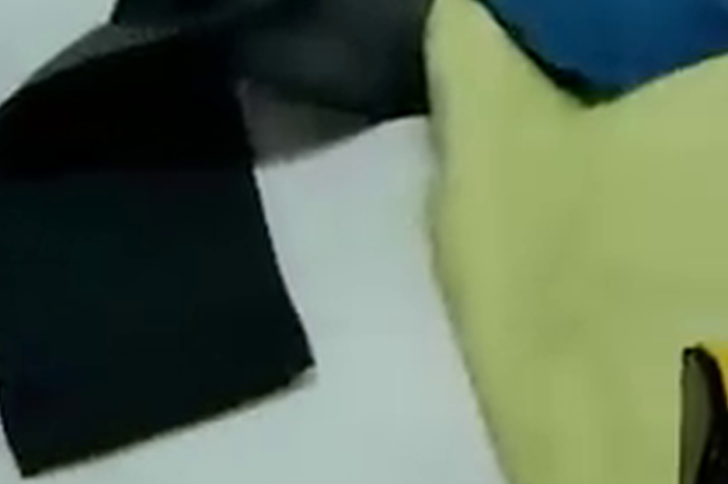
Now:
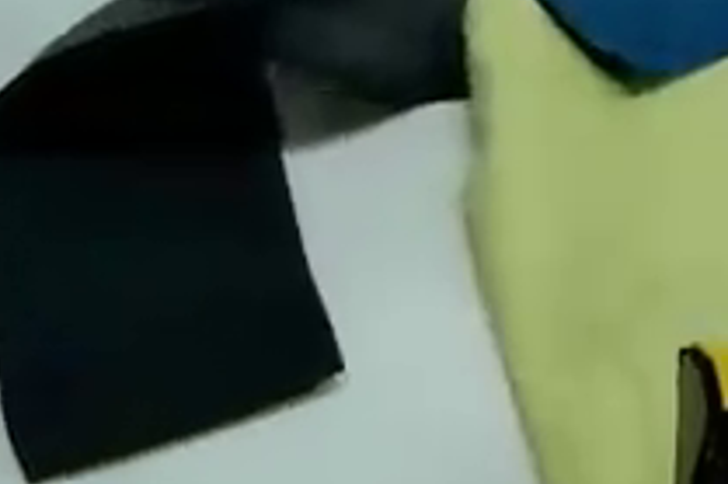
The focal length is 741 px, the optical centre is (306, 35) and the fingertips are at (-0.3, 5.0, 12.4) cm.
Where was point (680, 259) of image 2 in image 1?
[639, 260]
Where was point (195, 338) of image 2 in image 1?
[176, 341]
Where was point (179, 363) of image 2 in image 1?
[162, 365]
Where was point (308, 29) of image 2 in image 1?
[275, 50]
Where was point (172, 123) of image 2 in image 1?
[151, 142]
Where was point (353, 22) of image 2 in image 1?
[318, 43]
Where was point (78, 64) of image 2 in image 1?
[63, 88]
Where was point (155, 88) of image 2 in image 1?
[134, 110]
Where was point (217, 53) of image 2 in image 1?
[192, 76]
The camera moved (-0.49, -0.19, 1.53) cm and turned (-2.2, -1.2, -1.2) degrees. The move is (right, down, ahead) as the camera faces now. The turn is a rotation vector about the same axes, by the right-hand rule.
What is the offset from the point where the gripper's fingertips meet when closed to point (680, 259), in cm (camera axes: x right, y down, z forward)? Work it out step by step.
Match in image 1: (639, 260)
Lens distortion: too large to triangulate
Estimated depth ≈ 19.4 cm
Right of the camera ≈ 11.2 cm
Down from the camera ≈ 6.7 cm
From the fingertips = (right, down, depth) - fingertips = (11.2, 6.7, 19.4) - (-0.3, 5.0, 12.4) = (11.5, 1.7, 7.0) cm
Is that point where the fingertips would close? no
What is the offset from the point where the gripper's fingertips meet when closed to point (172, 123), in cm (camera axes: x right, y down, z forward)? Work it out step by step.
Match in image 1: (151, 142)
Lens distortion: too large to triangulate
Estimated depth ≈ 21.7 cm
Right of the camera = (x - centre x) × depth / focal length = (172 - 306) × 21.7 / 741 = -3.9 cm
Down from the camera = (y - centre y) × depth / focal length = (123 - 35) × 21.7 / 741 = 2.6 cm
From the fingertips = (right, down, depth) - fingertips = (-3.9, 2.6, 21.7) - (-0.3, 5.0, 12.4) = (-3.6, -2.4, 9.3) cm
Is that point where the fingertips would close? no
